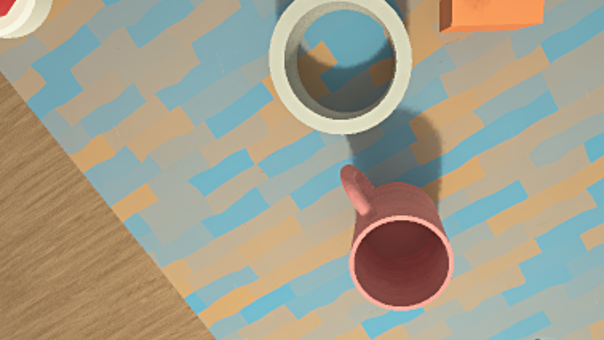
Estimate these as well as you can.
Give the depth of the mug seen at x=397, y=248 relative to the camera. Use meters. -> 0.375 meters
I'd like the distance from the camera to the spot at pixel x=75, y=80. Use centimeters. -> 39.4 centimeters
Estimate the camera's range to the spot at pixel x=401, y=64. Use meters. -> 0.299 meters
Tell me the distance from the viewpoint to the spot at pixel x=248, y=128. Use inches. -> 14.9 inches
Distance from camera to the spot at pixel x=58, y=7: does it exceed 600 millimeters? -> no
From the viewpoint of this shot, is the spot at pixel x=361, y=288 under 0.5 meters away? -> yes
